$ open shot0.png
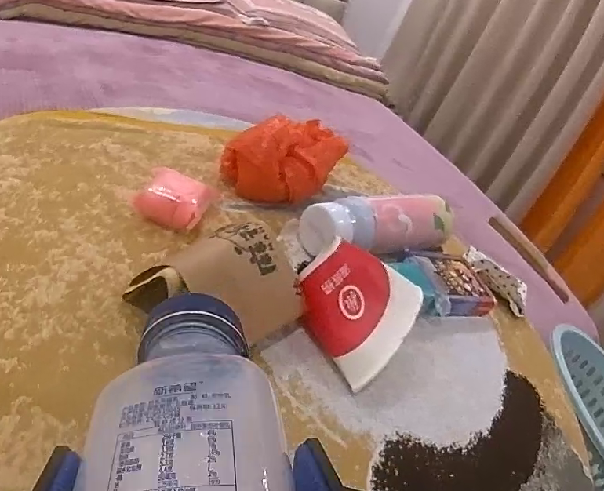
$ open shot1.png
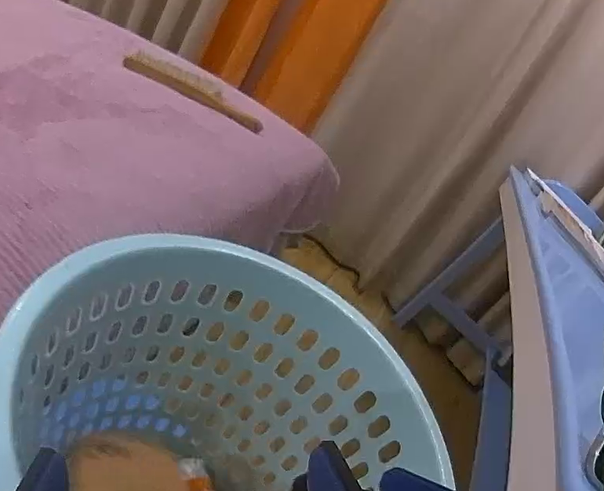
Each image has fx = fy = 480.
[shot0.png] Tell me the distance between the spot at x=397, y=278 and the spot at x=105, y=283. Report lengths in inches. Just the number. 7.1
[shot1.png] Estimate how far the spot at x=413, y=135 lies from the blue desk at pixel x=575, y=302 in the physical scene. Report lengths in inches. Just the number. 41.7
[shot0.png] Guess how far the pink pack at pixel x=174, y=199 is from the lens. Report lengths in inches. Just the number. 11.7
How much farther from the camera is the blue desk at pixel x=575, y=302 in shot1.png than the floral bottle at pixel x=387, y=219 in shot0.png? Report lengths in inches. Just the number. 10.8
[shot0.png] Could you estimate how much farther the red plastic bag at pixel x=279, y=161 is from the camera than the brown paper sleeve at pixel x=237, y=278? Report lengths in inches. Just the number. 4.9
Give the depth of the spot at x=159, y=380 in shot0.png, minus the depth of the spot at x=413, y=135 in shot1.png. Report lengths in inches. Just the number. -58.4
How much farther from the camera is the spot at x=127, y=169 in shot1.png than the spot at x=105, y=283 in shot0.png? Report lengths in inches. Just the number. 15.9
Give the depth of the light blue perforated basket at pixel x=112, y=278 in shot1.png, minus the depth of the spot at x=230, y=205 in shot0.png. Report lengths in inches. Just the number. -4.4
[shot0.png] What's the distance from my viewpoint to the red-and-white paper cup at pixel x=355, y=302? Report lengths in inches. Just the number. 11.1
